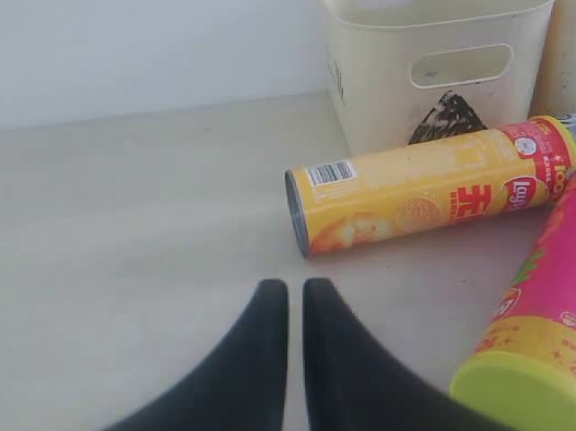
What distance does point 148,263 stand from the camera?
0.435 meters

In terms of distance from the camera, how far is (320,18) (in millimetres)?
597

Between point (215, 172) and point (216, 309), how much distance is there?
192mm

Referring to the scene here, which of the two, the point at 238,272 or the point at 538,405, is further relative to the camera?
the point at 238,272

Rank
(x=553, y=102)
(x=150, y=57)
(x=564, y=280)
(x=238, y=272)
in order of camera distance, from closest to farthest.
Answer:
(x=564, y=280), (x=238, y=272), (x=553, y=102), (x=150, y=57)

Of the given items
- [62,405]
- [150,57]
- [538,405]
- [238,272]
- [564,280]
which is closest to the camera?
[538,405]

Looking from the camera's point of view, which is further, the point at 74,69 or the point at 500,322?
the point at 74,69

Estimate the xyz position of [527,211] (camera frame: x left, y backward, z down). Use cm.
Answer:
(-19.4, -43.6, -0.4)

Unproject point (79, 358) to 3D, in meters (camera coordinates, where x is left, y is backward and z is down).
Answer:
(0.137, -0.363, 0.094)

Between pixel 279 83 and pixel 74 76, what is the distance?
24.4 centimetres

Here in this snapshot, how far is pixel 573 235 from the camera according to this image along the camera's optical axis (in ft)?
1.013

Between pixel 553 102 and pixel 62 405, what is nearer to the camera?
pixel 62 405

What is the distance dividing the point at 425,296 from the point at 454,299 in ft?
0.061

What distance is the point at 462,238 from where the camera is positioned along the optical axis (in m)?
0.417

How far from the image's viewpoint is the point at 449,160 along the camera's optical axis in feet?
1.273

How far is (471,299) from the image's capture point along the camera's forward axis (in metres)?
0.366

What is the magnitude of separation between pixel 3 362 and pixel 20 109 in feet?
1.304

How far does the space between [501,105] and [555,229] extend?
0.156 metres

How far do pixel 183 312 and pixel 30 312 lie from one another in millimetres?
116

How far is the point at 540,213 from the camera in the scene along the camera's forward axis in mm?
431

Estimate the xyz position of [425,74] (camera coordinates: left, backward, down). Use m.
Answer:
(-0.170, -0.656, -0.174)

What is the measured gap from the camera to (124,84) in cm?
65.4

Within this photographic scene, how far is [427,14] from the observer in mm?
633
